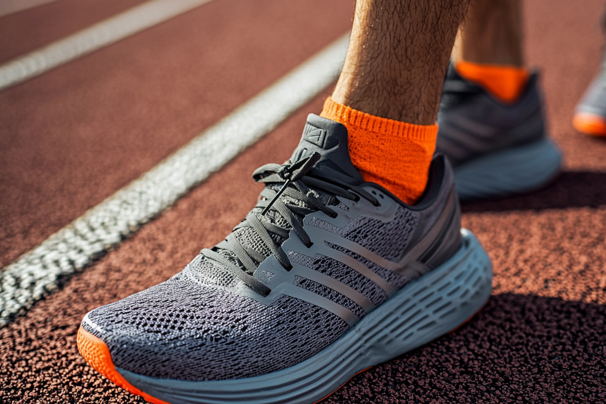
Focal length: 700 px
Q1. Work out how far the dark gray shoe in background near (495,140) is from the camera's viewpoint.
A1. 67.2 cm

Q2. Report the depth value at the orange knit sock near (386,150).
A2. 45.7 cm

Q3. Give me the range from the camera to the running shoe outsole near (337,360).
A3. 44.0 cm

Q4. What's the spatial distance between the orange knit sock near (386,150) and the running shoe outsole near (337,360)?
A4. 13.8 cm

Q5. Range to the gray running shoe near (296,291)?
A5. 43.6 cm

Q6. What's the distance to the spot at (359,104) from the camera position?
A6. 45.3 cm

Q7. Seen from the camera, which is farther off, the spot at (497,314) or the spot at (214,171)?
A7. The spot at (214,171)

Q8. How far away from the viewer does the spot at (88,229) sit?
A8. 63.7 cm

